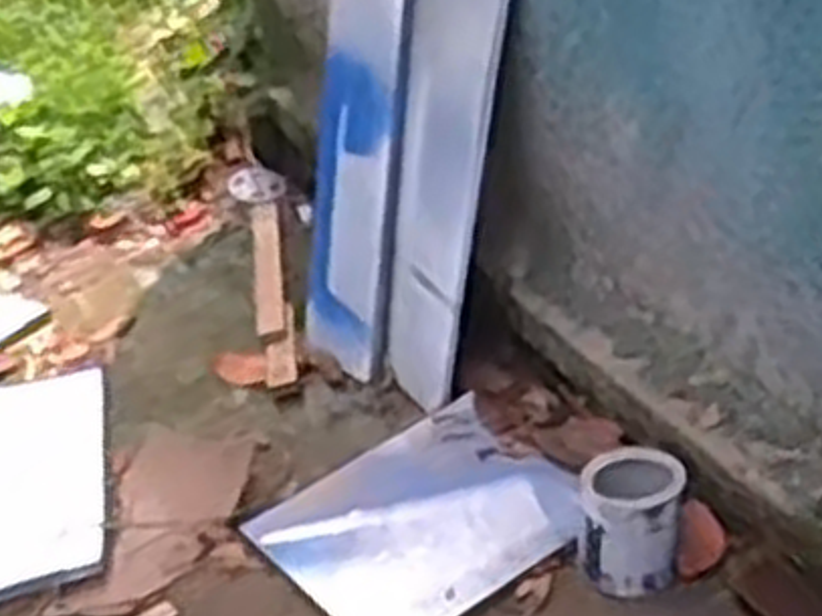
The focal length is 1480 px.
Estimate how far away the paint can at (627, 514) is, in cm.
166.8
